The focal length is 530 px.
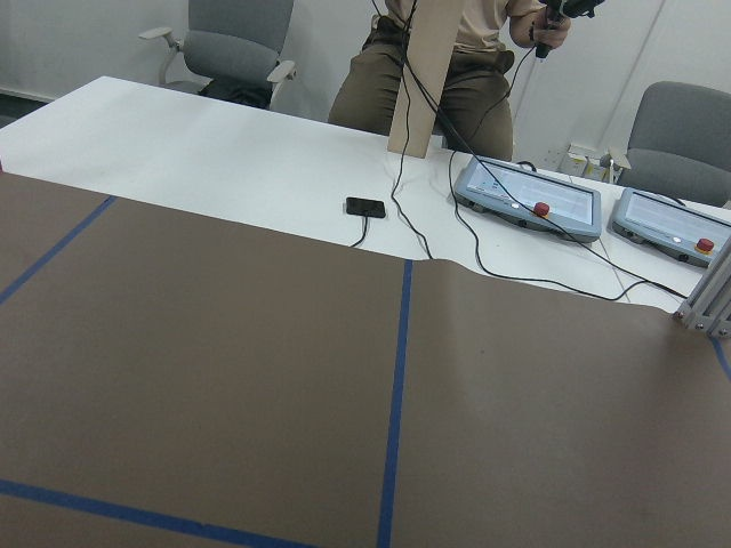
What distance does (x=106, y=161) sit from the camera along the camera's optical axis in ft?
3.230

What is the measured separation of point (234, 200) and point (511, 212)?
53.5 centimetres

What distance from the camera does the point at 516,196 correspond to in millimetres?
1107

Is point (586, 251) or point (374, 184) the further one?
point (374, 184)

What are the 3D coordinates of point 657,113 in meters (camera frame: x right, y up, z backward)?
(1.080, 0.602, -1.956)

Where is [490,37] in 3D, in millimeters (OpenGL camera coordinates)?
(364, 697, -1542)

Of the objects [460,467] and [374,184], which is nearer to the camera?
[460,467]

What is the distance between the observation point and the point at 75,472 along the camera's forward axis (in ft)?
1.314

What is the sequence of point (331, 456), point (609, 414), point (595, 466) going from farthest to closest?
point (609, 414) → point (595, 466) → point (331, 456)

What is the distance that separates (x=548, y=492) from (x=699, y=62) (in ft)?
8.105

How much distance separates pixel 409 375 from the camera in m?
0.541

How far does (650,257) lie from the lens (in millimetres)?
1062

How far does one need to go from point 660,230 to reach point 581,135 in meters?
1.580

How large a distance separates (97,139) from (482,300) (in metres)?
0.834

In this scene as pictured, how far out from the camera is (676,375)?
61.4cm

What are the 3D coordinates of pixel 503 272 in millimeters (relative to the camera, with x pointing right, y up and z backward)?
(241, 7, -930)

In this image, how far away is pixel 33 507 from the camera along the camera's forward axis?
1.228 ft

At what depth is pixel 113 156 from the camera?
1005 millimetres

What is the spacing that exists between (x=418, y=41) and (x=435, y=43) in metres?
0.036

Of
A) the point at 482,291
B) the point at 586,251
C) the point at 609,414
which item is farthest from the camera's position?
the point at 586,251

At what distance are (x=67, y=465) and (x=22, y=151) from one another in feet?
2.566

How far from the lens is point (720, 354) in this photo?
0.657 metres

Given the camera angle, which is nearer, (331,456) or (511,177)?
(331,456)
